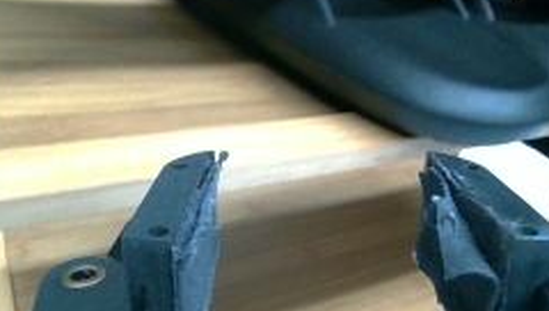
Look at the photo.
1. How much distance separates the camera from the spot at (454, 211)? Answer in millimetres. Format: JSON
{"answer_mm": 92}
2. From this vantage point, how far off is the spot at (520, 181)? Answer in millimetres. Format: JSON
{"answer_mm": 557}
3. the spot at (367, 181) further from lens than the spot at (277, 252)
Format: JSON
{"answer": true}
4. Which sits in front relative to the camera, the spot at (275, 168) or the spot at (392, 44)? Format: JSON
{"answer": "spot at (275, 168)"}
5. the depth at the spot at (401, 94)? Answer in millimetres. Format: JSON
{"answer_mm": 163}
